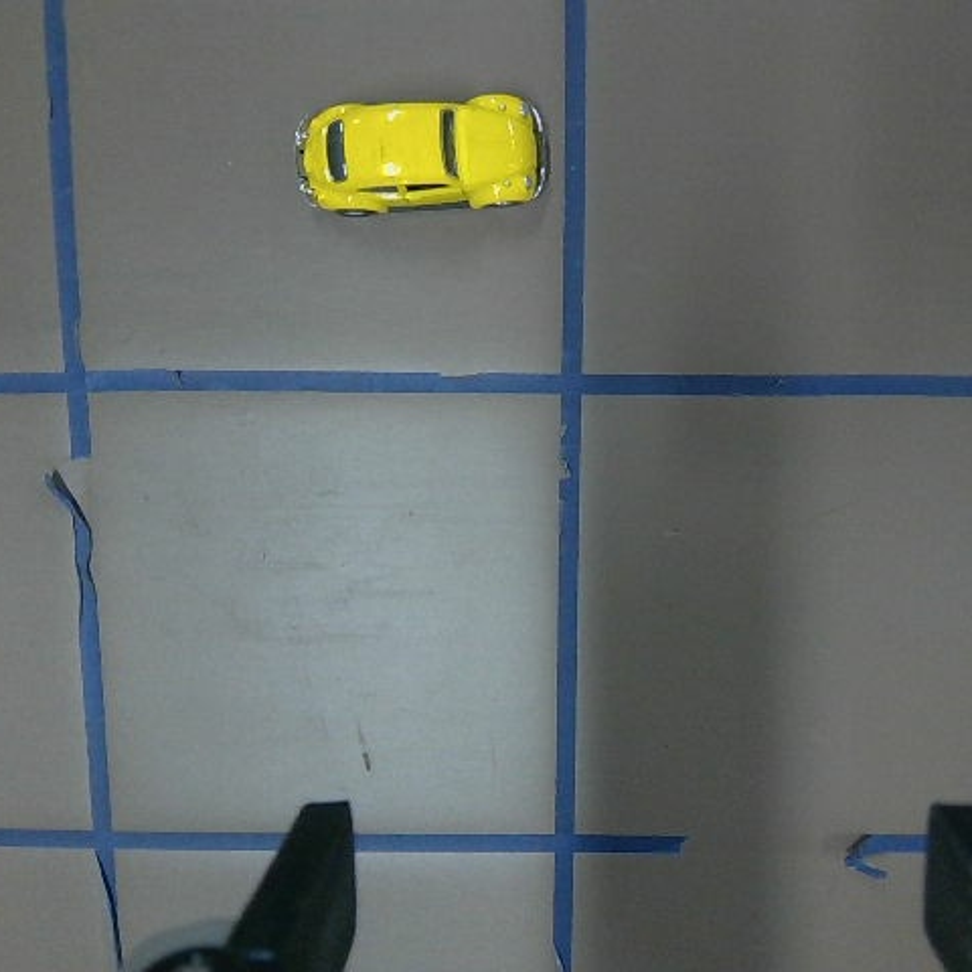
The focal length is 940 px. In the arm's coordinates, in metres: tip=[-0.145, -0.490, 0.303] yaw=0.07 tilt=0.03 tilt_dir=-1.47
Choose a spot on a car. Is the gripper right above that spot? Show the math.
Car: pixel (476, 152)
Spot straight below the gripper: (584, 519)
Error right in the picture ≈ -0.047 m
Error up in the picture ≈ 0.171 m
Picture right, in the arm's axes = (cos(yaw), sin(yaw)) = (cos(0.07), sin(0.07)) = (0.998, 0.070)
Picture up, in the arm's axes = (-sin(yaw), cos(yaw)) = (-0.070, 0.998)
Move = error right · picture right + error up · picture up = -0.047 · (0.998, 0.070) + 0.171 · (-0.070, 0.998) = (-0.059, 0.167) m
Target = tip + move = (-0.145, -0.490) + (-0.059, 0.167) = (-0.204, -0.323) m
Distance to move = √((-0.059)² + 0.167²) = 0.177 m
Lined up (within 0.02 m)? 0.177 ≥ 0.02, so no
